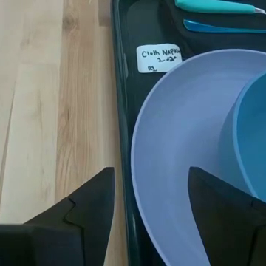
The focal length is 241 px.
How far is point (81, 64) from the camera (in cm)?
25.8
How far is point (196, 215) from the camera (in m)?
0.095
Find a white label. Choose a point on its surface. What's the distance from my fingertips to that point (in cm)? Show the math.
Where the fingertips would meet: at (152, 175), depth: about 10.9 cm
White label: at (160, 57), depth: about 26.8 cm
Forward = object depth - fingertip depth = 26.8 - 10.9 = 15.9 cm
Right of the fingertips: about 2.4 cm
Down from the fingertips: about -10.5 cm
Total distance = sqrt(forward^2 + right^2 + down^2) = sqrt(15.9^2 + 2.4^2 + (-10.5)^2) = 19.2 cm
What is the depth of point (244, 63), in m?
0.250
